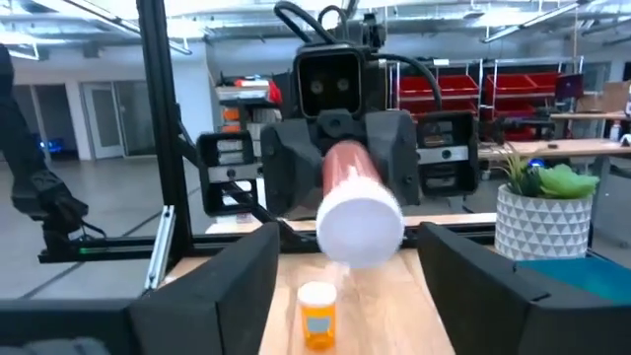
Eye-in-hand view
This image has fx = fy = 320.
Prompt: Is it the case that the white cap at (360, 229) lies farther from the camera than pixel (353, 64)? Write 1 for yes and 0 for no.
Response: 0

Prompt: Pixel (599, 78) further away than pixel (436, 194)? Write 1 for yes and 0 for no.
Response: 1

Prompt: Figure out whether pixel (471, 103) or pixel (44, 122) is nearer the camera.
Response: pixel (471, 103)

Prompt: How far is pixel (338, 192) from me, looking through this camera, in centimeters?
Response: 9cm

